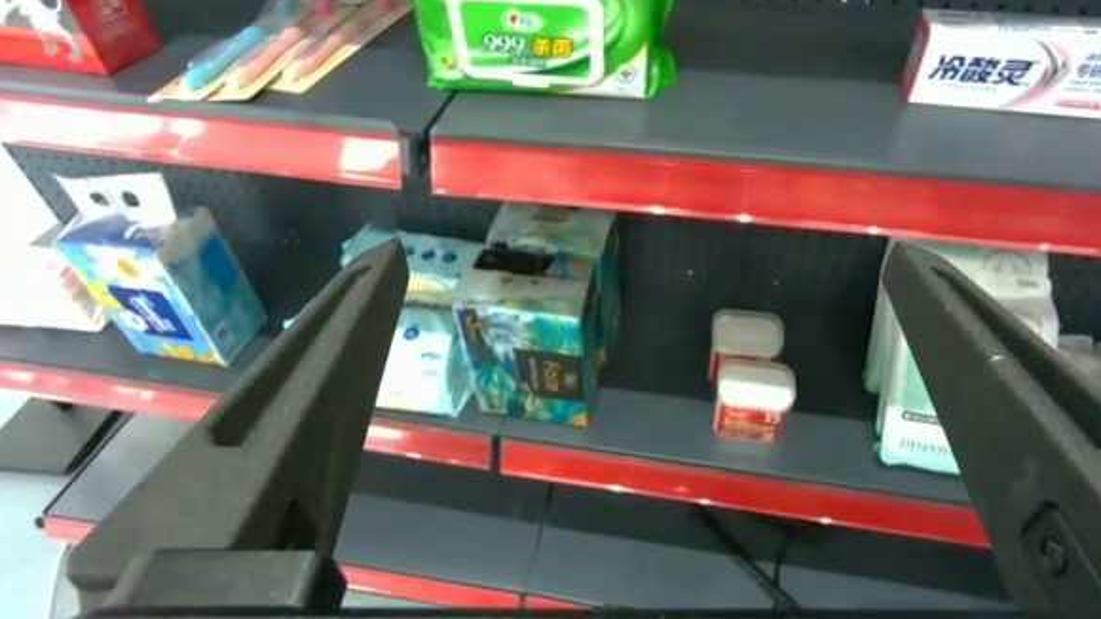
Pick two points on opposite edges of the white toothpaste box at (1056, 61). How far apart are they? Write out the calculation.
Physical size ≈ 6.6 cm
Opposite edges: (1053, 115), (1060, 19)
Size in pixels = √((1060 - 1053)² + (115 - 19)²) = 96 px
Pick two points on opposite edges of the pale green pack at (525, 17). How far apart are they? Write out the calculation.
Physical size ≈ 18.9 cm
Opposite edges: (417, 14), (665, 21)
Size in pixels = √((665 - 417)² + (21 - 14)²) = 248 px
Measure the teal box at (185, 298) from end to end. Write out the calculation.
Physical size ≈ 23.0 cm
Opposite edges: (123, 217), (233, 360)
Size in pixels = √((233 - 123)² + (360 - 217)²) = 180 px
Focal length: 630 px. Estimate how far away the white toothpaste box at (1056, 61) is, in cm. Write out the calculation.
Distance = focal length × physical size / size in pixels = 630 × 6.6 / 96 = 43.3 cm
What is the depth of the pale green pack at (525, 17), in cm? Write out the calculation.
Distance = focal length × physical size / size in pixels = 630 × 18.9 / 248 = 48.0 cm
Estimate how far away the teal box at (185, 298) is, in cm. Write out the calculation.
Distance = focal length × physical size / size in pixels = 630 × 23.0 / 180 = 80.5 cm
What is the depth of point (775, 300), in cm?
87.3
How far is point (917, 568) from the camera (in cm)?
99.8
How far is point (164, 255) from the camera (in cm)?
75.7
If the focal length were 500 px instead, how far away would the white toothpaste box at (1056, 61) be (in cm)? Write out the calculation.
Distance = focal length × physical size / size in pixels = 500 × 6.6 / 96 = 34.4 cm
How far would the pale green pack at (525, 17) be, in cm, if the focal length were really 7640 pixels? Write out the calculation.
Distance = focal length × physical size / size in pixels = 7640 × 18.9 / 248 = 582.2 cm
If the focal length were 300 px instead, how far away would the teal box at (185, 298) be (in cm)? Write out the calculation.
Distance = focal length × physical size / size in pixels = 300 × 23.0 / 180 = 38.3 cm
